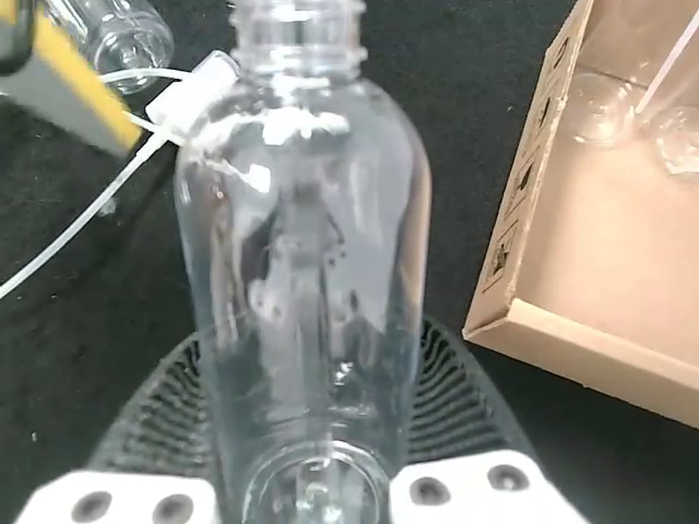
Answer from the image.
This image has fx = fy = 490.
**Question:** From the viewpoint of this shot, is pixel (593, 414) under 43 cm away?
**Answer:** yes

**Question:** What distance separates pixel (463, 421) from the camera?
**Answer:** 11.7 cm

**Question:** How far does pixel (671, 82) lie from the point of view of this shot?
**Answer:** 22.2 cm

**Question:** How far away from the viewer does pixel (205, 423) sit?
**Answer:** 12.3 cm

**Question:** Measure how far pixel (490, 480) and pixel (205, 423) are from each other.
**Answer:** 6.7 cm

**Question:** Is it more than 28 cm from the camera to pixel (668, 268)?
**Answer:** no

